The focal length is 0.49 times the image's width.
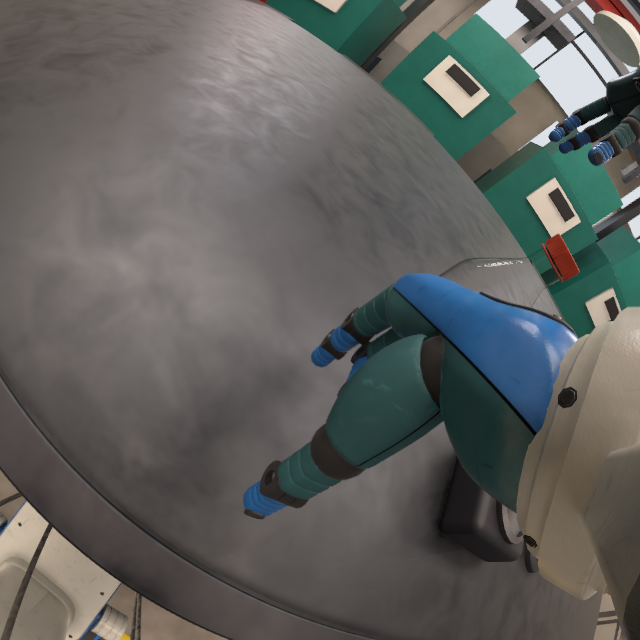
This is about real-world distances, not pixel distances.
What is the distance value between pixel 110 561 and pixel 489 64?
3.716 meters

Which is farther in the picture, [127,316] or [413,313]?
[127,316]

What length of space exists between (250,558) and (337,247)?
10.82 inches

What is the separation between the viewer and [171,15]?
37.6 centimetres

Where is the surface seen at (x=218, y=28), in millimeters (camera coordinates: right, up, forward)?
(-226, 648, 449)

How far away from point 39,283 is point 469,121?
3461mm

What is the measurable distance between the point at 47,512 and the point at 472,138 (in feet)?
11.596

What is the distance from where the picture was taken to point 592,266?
250.2 centimetres

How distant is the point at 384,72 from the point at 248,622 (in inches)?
202.92

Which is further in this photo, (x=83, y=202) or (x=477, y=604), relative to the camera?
(x=477, y=604)

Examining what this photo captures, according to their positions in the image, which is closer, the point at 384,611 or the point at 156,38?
the point at 384,611

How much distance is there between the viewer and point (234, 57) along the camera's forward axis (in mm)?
402

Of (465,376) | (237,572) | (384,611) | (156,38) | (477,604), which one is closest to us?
(465,376)

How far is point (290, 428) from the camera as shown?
0.194 m

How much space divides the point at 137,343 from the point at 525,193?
3.520 m

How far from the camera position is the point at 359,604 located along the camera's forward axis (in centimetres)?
15.5

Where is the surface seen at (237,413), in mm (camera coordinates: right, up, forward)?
(-50, -56, 178)

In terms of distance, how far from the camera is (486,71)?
6.821 ft

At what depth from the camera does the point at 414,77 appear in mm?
2387

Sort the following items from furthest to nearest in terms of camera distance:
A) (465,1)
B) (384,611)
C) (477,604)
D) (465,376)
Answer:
(465,1), (477,604), (384,611), (465,376)

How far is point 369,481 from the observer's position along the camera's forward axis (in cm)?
20.9

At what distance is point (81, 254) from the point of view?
154 millimetres

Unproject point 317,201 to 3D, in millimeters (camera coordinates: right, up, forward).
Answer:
(-3, 130, 324)
